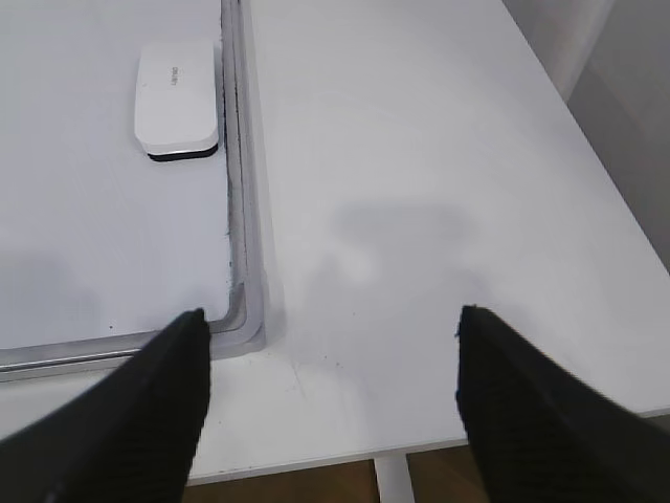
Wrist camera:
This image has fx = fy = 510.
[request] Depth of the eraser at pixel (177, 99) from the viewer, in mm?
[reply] 402mm
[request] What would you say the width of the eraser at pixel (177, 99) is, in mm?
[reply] 64mm
